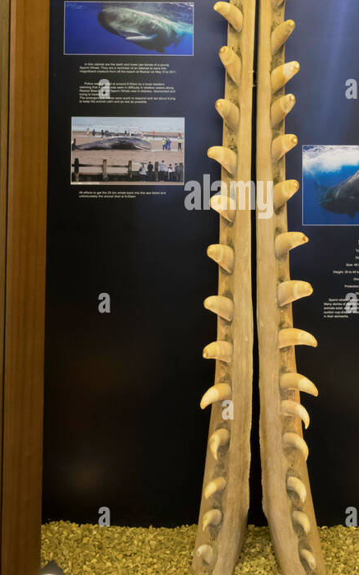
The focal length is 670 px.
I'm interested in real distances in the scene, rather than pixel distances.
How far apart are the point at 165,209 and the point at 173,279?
239 mm

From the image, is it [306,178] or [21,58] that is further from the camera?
[306,178]

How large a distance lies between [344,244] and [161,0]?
1025 millimetres

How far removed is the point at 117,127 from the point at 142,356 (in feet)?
2.55

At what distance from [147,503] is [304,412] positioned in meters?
0.73

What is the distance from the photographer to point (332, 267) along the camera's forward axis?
224 centimetres

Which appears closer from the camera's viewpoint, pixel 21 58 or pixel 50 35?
pixel 21 58

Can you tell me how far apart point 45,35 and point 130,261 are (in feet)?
2.68

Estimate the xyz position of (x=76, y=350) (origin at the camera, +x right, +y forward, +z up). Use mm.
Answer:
(-347, 2320, -210)

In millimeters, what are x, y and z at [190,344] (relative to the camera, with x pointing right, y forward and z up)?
(40, 2295, -190)

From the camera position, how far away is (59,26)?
2.19 meters

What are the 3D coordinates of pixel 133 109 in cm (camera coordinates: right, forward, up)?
(-15, 221, 60)

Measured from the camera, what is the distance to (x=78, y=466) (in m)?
2.35

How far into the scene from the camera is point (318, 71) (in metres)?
2.18

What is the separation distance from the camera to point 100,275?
2296mm

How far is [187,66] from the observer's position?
2.18 metres

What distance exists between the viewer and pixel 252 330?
6.27 ft

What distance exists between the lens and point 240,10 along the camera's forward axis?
194 cm

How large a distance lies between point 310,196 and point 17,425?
117 centimetres

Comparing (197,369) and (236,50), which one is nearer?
(236,50)

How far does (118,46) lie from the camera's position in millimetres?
2183
